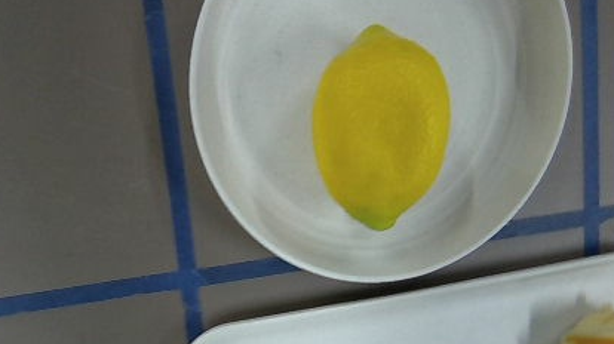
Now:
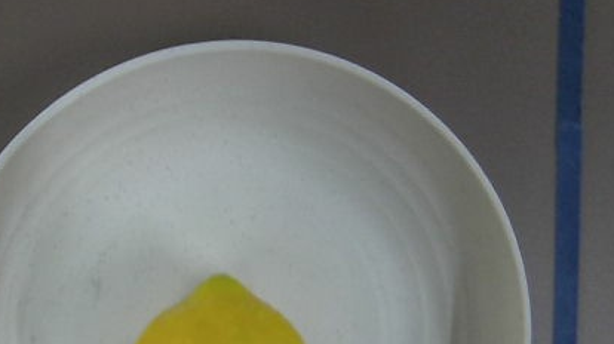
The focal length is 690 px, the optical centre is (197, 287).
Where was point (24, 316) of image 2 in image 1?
[233, 79]
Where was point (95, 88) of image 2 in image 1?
out of view
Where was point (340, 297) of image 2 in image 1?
[439, 50]
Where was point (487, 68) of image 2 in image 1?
out of view
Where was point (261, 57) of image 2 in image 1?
out of view
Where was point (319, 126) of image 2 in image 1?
out of view
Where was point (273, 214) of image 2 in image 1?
out of view
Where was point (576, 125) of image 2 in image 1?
out of view
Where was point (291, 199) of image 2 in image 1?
out of view
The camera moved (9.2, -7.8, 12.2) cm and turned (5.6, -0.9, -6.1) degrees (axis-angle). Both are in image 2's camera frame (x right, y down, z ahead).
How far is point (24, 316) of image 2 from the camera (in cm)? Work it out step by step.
Same point in image 1: (233, 79)
Lens distortion: small
With the camera's turn undone = (233, 79) rotated by (-5.6, 0.9, 6.1) degrees = (261, 156)
Shift in x = 261 - 24 = 237 px
Pixels from centre = 261 - 197 = 64 px
Depth = (focal length * move right - pixels from centre * move ahead) / shift = (690 * 9.2 - 64 * 12.2) / 237 = (6348 - 780.8) / 237 = 5567.2 / 237 = 23.5 cm
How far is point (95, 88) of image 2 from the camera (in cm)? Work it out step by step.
Same point in image 1: out of view, so can't triangulate
Depth ~ 20.8 cm
